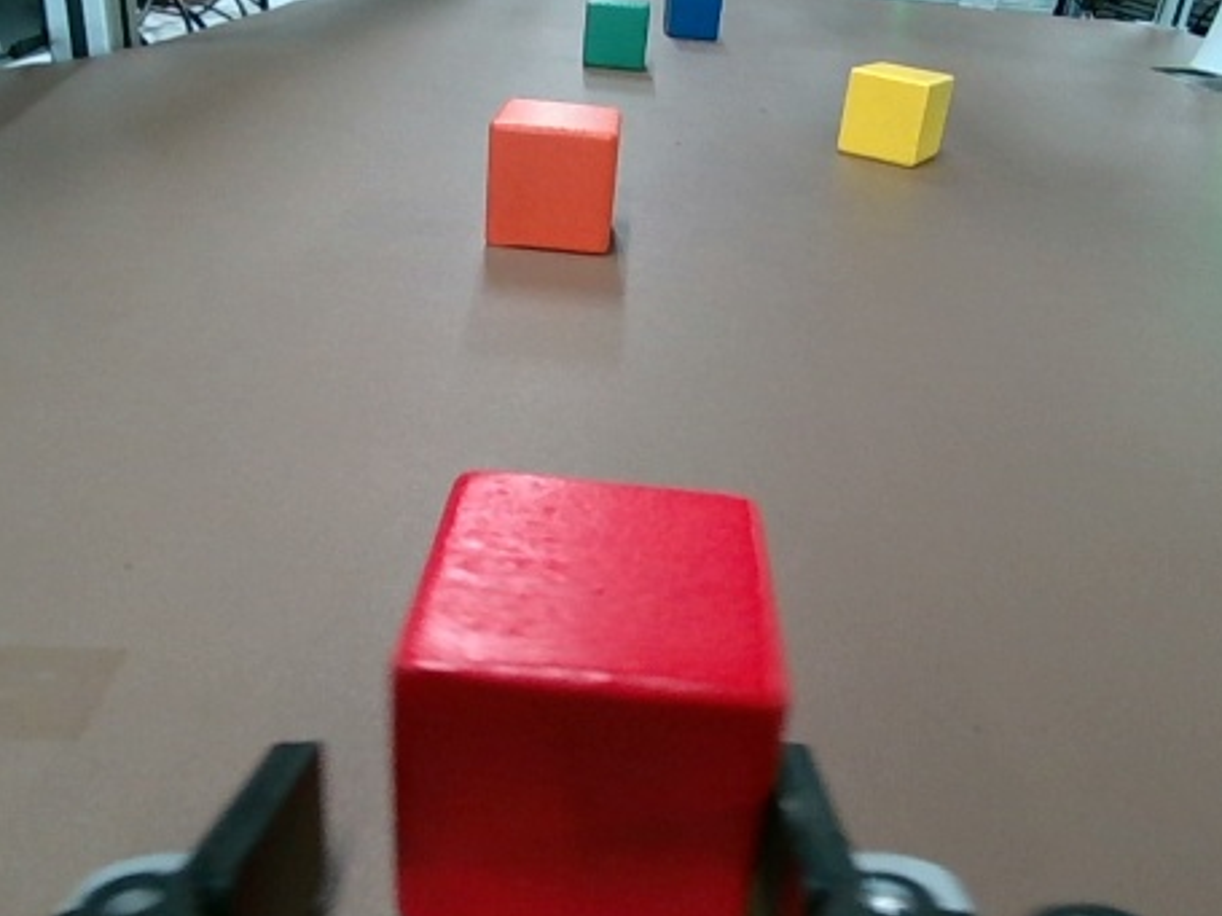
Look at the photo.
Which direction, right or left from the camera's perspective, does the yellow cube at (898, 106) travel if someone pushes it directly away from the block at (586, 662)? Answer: right
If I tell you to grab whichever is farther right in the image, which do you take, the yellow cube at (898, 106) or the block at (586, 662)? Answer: the yellow cube
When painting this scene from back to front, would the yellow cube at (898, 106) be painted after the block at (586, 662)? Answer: no
